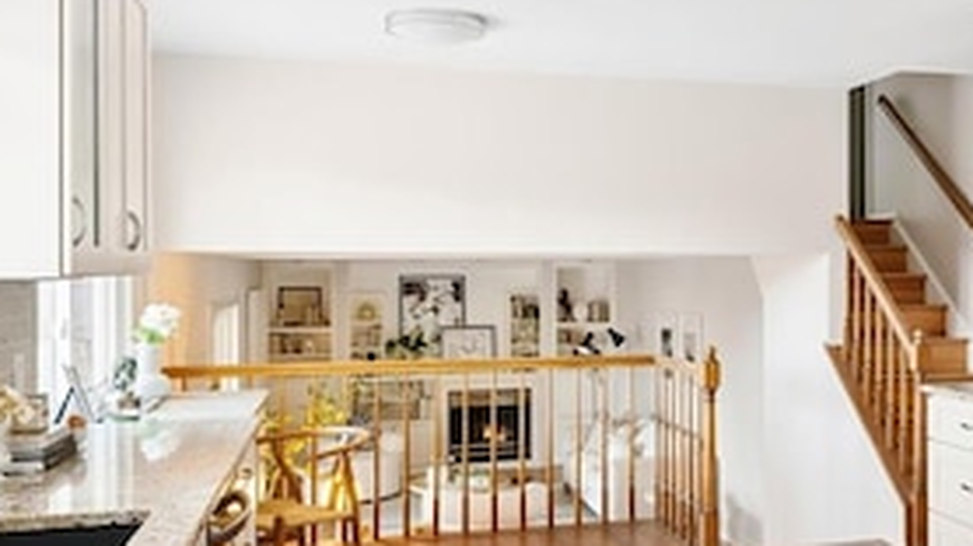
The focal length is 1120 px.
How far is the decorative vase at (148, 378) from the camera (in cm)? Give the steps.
Edge pixels: (155, 339), (148, 410)
Actual span ~ 25.0 cm
Span in the image = sqrt((155 - 148)**2 + (410 - 339)**2) = 71 px
Distance = focal length * actual span / span in the image = 1120 * 25.0 / 71 = 394.4 cm
